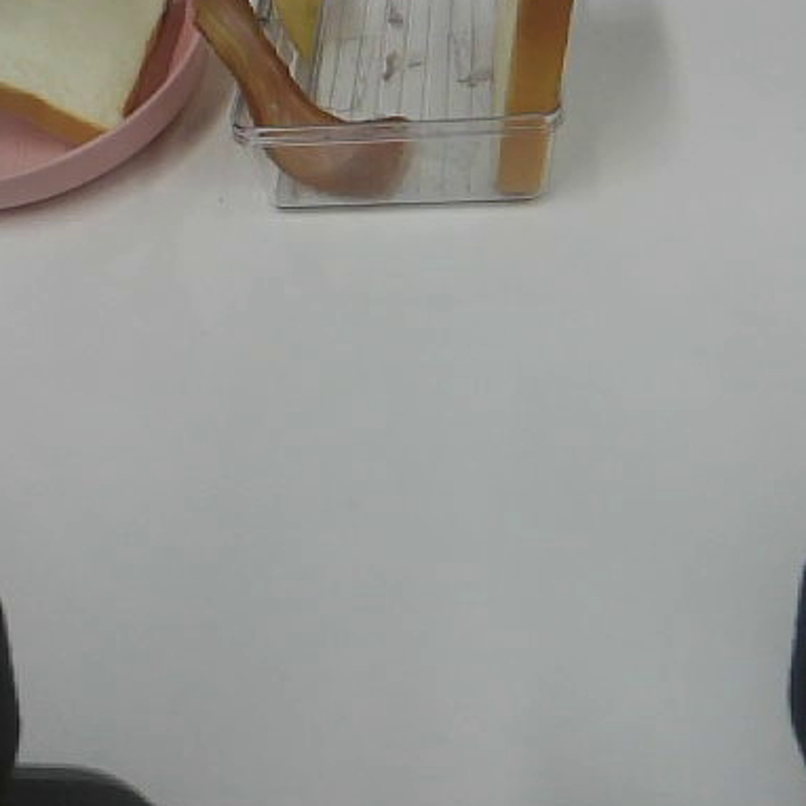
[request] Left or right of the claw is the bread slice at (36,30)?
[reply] I'm going with left.
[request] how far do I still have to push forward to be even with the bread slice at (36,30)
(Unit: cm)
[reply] Roughly 40.3cm.
